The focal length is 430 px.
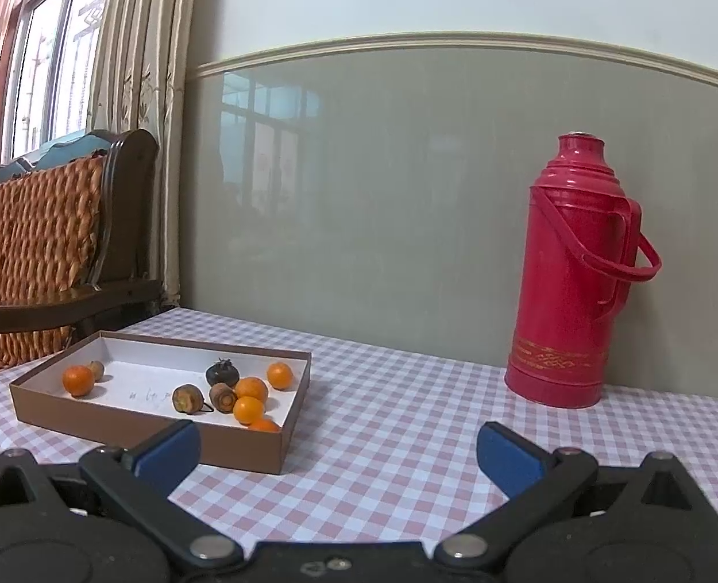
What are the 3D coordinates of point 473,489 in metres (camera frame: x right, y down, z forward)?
(0.105, 0.177, 0.348)

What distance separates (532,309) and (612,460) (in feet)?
0.753

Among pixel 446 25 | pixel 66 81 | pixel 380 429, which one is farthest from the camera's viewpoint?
pixel 66 81

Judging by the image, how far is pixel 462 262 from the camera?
2.273 ft

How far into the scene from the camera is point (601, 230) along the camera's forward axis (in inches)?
18.66

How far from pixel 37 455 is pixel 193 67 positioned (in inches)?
34.36

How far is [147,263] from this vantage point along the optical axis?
2.867 feet

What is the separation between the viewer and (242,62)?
791 millimetres

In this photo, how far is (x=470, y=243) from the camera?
683mm

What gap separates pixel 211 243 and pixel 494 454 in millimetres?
860

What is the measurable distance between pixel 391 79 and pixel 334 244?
31.9 centimetres

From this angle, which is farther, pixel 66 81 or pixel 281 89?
pixel 66 81

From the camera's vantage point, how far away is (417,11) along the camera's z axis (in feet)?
2.168

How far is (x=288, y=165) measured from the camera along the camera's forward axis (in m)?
0.787

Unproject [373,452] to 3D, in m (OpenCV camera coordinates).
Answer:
(0.015, 0.160, 0.407)

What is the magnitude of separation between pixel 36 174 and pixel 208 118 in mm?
538

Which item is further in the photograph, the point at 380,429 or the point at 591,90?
the point at 591,90

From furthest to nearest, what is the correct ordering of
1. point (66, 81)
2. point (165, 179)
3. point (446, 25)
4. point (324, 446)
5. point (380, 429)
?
point (66, 81), point (165, 179), point (446, 25), point (380, 429), point (324, 446)

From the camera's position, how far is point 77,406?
34.6 cm

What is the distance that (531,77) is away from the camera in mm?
600

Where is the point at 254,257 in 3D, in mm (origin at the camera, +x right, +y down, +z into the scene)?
(-209, -71, 845)

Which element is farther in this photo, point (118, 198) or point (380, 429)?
point (118, 198)

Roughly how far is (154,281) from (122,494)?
0.878m
